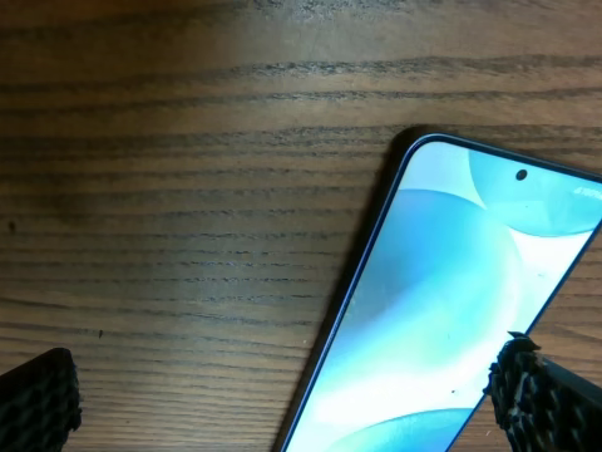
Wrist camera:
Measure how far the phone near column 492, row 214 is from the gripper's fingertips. The gap is 8.2cm.
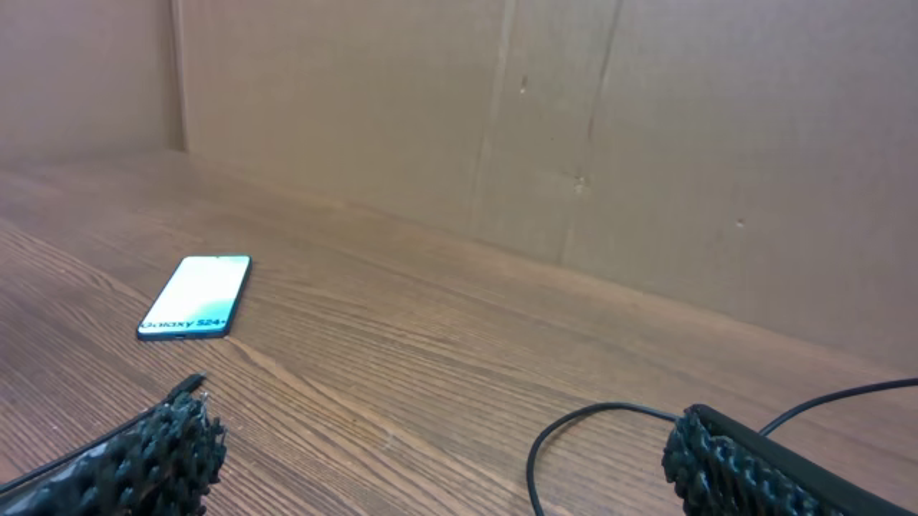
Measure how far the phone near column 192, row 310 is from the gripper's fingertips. The gap is 42.5cm.
